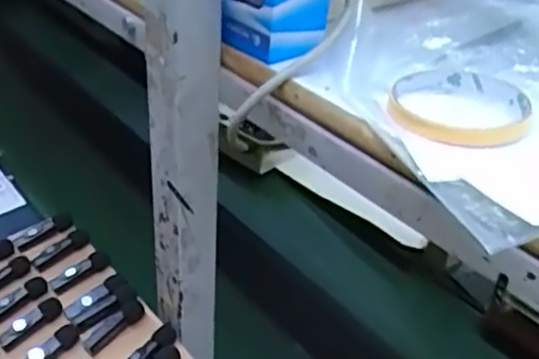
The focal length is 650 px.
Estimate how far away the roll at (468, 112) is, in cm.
39.5
